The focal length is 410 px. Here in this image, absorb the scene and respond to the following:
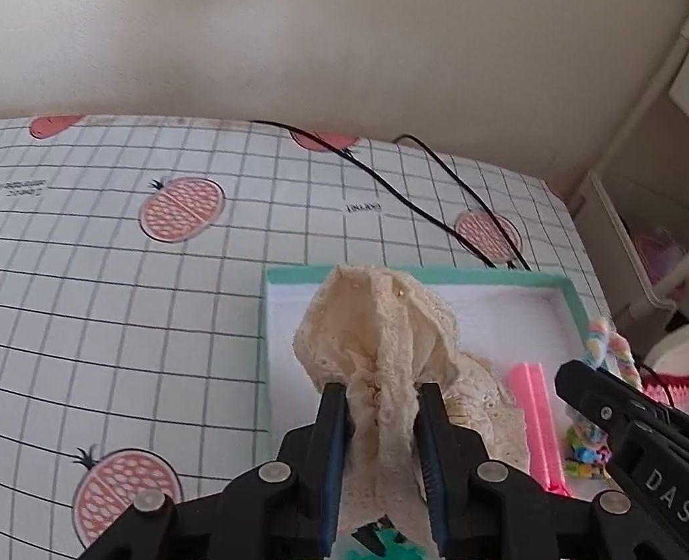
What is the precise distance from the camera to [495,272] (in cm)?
27.3

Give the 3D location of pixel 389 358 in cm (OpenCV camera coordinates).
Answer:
(1.2, 2.2, 11.0)

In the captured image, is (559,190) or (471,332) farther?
(559,190)

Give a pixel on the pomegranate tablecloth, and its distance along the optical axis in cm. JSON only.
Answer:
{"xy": [48, 300], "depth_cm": 22.4}

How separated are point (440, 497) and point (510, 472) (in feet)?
0.05

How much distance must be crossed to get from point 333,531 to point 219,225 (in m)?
0.26

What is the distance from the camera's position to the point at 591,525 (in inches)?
2.25

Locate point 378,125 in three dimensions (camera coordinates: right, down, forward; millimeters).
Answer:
(38, -180, 451)

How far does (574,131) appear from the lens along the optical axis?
1.420 ft

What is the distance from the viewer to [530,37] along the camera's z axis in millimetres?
347

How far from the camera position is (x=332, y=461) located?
0.08 meters

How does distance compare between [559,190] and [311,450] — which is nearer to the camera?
[311,450]

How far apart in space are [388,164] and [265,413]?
25.3 cm

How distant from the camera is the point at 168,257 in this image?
0.27 meters

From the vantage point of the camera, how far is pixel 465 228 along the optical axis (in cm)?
34.2

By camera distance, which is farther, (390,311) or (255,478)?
(390,311)

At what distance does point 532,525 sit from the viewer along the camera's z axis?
57 millimetres

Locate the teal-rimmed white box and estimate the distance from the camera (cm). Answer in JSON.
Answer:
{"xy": [575, 300], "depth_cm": 27.6}

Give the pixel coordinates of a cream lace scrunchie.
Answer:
[379, 340]

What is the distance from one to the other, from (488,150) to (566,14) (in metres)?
0.20
